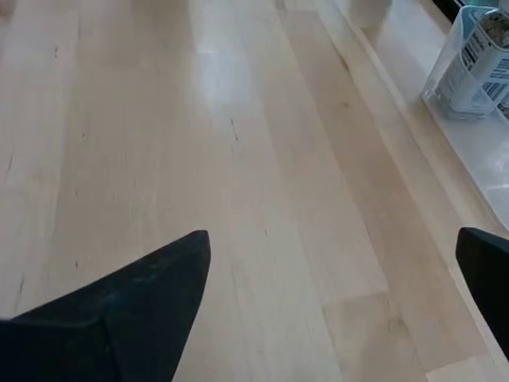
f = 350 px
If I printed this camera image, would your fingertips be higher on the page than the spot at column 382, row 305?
yes
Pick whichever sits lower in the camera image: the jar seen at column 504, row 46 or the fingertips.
the fingertips
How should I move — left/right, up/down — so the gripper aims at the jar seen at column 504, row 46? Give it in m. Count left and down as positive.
(-0.147, -0.069)
